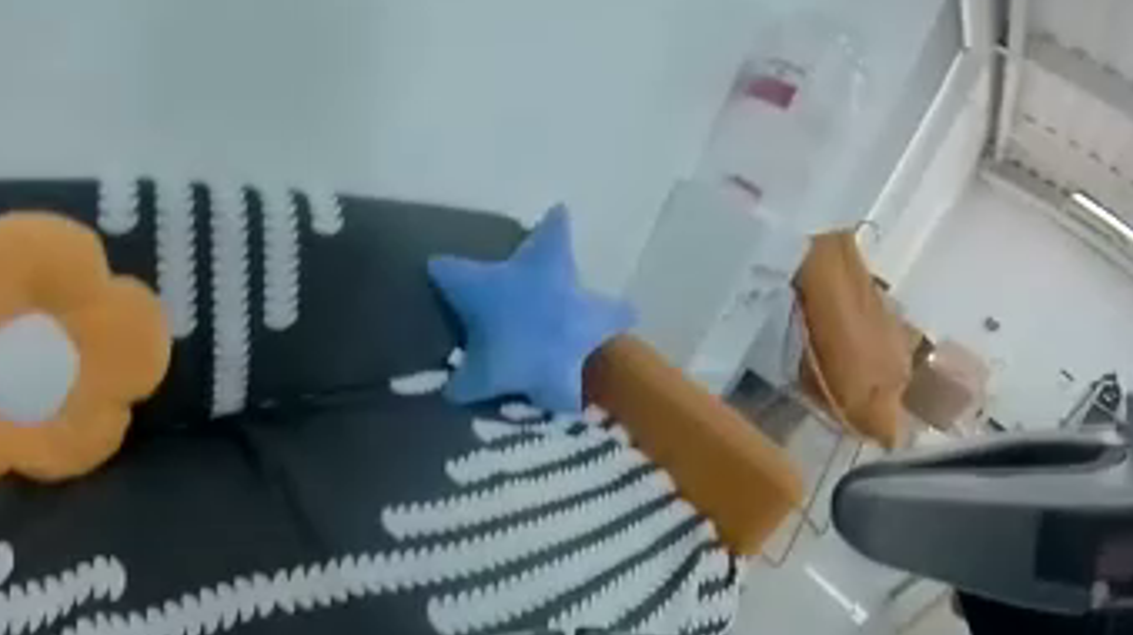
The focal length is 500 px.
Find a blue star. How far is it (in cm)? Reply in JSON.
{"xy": [529, 319], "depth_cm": 76.7}
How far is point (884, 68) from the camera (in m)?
1.443
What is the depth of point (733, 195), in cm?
109.0
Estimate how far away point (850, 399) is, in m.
1.324
